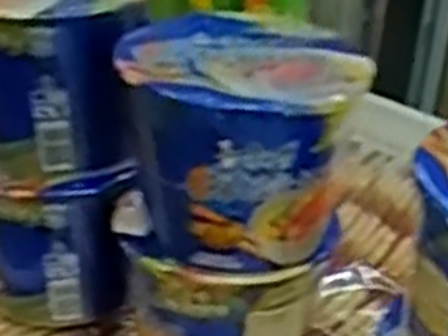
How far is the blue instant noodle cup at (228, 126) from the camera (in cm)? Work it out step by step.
Opposite edges: (114, 68), (374, 68)
True size ≈ 14.6 cm
Size in pixels = 374 - 114 = 260 px
Focal length ≈ 1000 px
Depth = focal length · true size / size in pixels = 1000 · 14.6 / 260 = 56.2 cm
